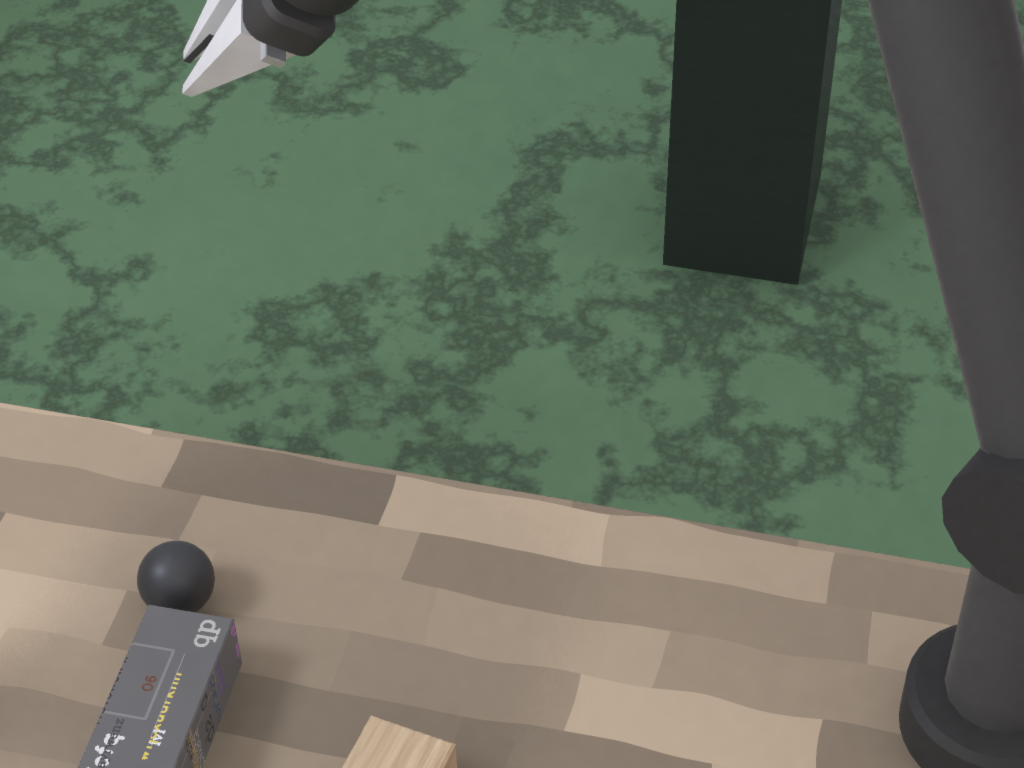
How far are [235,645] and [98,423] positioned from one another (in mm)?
200

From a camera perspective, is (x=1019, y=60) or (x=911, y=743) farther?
(x=911, y=743)

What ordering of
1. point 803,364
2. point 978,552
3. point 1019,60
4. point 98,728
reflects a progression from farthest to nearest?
point 803,364 → point 98,728 → point 978,552 → point 1019,60

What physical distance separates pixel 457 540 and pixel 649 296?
1.245 meters

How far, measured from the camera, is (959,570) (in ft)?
3.469

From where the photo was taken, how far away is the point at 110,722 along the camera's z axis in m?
0.952

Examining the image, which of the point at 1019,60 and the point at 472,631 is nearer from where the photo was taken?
the point at 1019,60

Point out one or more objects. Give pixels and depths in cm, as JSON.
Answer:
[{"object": "ball", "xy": [176, 576], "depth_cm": 101.6}]

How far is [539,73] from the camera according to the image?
8.505 ft

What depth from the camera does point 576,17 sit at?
2678 millimetres

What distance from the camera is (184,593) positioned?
3.341 feet

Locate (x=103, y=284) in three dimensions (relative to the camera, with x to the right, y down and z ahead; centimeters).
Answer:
(-47.3, -11.5, 232.3)

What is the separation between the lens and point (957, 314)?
2.628 feet

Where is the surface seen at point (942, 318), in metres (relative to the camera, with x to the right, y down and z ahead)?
(0.486, -0.074, 2.262)

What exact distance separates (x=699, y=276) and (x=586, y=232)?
0.151 m

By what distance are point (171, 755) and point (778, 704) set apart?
11.77 inches

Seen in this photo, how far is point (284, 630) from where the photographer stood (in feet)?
3.400

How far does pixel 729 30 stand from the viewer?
81.68 inches
